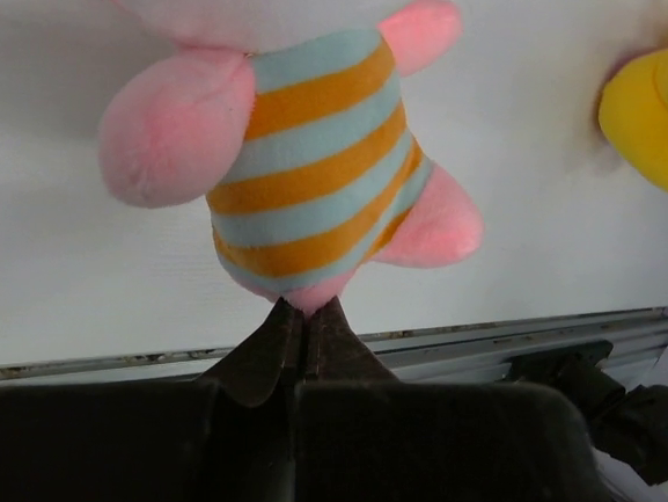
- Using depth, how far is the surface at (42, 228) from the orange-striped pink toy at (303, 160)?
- around 6.0 in
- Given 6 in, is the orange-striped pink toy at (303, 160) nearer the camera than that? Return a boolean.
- true
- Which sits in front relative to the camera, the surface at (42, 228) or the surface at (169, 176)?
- the surface at (169, 176)
